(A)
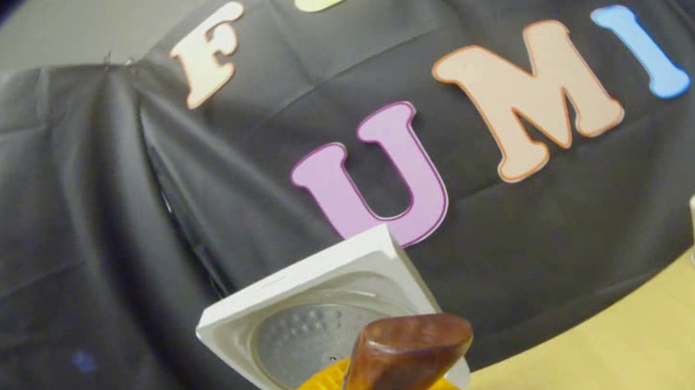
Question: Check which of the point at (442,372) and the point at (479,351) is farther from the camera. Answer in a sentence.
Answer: It's the point at (479,351).

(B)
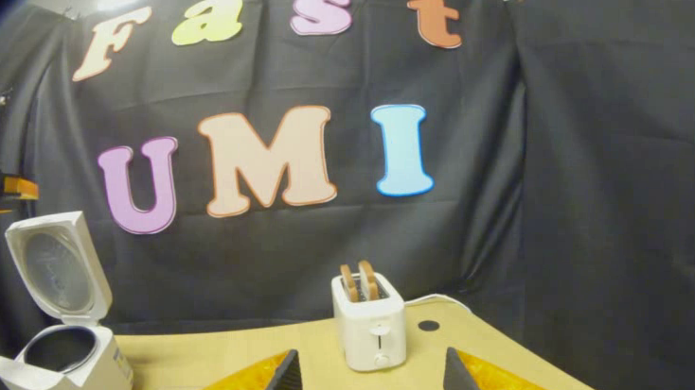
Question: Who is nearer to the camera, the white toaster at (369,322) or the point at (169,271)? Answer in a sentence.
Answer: That would be the white toaster at (369,322).

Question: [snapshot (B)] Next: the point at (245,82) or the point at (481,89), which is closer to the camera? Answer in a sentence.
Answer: The point at (245,82) sits closer.

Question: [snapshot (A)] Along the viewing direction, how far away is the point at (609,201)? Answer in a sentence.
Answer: Its depth is about 17.5 inches.

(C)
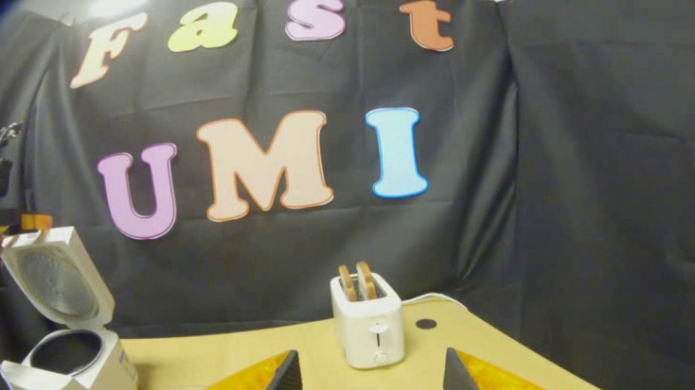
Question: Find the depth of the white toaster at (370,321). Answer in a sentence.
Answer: I'd say 19.2 inches.

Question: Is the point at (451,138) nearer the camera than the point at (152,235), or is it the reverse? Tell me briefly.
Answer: Closer: the point at (152,235)

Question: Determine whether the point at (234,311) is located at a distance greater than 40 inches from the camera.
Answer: Nope

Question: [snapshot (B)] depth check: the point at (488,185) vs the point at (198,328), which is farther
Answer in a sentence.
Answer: The point at (488,185) sits farther back.

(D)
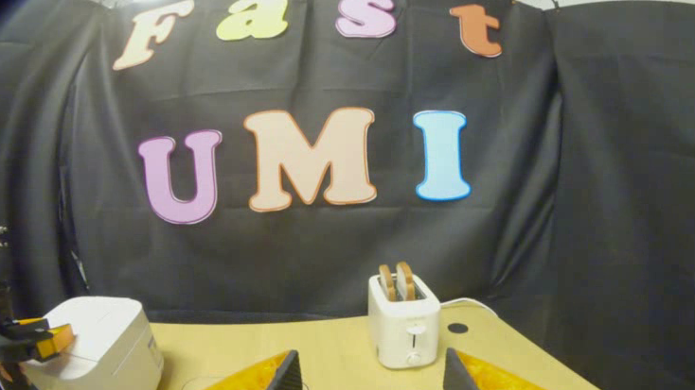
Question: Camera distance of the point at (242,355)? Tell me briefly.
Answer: Roughly 21.7 inches.

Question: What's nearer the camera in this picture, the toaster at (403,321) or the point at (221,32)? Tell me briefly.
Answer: the toaster at (403,321)

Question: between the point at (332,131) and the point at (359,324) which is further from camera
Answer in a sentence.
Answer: That's the point at (332,131).

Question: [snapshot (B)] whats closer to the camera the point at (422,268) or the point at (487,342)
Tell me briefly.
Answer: Looks like the point at (487,342).

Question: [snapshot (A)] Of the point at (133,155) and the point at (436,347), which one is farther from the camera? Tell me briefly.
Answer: Looks like the point at (133,155).

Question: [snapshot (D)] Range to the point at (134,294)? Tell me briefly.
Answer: Approximately 28.7 inches.

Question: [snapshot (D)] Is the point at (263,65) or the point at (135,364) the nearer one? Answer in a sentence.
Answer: That would be the point at (135,364).

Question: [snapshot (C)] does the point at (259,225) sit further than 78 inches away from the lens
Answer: Nope

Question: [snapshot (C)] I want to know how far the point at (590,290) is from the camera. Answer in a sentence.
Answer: It's roughly 26.2 inches from the lens.

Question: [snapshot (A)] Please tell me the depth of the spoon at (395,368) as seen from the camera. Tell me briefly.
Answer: 2.4 inches, roughly.

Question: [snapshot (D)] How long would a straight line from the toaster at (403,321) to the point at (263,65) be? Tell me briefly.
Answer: approx 31.8 inches

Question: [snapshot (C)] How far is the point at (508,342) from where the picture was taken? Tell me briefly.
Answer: Looks like 20.4 inches.

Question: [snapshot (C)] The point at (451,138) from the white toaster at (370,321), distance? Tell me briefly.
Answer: Somewhere around 26.6 inches.

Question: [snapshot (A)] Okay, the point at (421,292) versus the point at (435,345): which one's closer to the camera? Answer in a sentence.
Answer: I'd say the point at (435,345).

